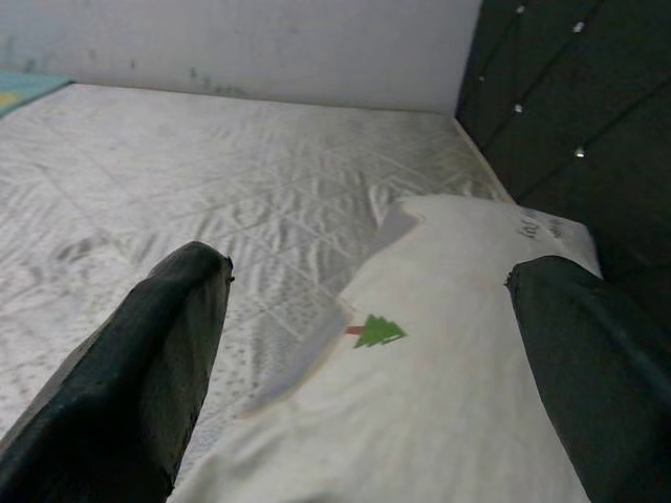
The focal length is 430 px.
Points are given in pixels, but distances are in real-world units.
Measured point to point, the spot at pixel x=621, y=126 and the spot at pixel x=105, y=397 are 76.4 centimetres apart.
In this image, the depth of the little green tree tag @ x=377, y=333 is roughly 40.5 centimetres.
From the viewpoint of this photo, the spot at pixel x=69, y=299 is 59.7 centimetres away.
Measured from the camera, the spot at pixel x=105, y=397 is 5.5 centimetres away.
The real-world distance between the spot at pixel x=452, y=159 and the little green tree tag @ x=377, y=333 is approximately 80.0 centimetres.
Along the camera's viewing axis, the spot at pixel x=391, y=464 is 31.7 centimetres out.
